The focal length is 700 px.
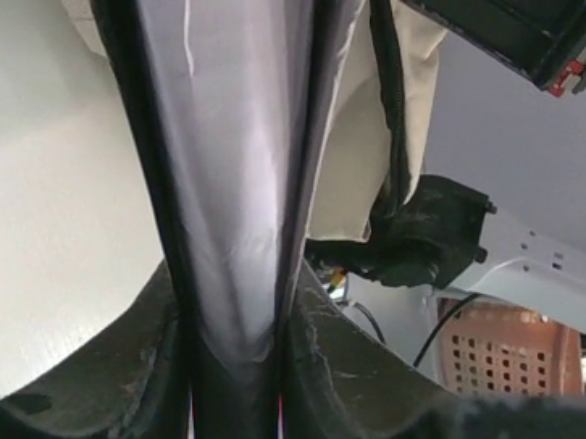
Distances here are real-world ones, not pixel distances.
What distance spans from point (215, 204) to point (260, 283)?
0.048 feet

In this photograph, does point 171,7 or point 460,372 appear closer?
point 171,7

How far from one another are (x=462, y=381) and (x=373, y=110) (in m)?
0.646

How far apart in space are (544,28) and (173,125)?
32.1 cm

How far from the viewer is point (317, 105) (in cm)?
9.0

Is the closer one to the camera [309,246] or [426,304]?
[309,246]

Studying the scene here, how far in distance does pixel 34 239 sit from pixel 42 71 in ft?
0.300

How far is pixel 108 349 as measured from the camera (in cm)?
9.1

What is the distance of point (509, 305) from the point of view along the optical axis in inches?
35.88

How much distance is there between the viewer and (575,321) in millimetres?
590

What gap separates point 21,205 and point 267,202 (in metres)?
0.304

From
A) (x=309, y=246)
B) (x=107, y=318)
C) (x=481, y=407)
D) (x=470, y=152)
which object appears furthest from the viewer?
(x=470, y=152)

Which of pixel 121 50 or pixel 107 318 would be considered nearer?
pixel 121 50

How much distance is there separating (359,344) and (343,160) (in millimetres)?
321

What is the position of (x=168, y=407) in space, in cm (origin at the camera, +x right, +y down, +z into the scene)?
(-1.3, 1.9, 7.0)

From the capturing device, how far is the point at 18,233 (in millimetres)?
359

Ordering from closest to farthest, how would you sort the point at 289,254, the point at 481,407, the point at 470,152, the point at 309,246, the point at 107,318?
the point at 481,407
the point at 289,254
the point at 107,318
the point at 309,246
the point at 470,152

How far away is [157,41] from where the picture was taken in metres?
0.077

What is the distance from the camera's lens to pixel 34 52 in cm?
35.9

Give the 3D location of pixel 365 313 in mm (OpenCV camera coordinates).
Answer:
(77, 102, 772)

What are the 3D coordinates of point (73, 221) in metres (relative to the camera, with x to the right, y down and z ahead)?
(-0.128, 0.001, 0.394)

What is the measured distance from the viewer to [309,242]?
0.612 m

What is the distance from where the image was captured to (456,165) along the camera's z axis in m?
0.925
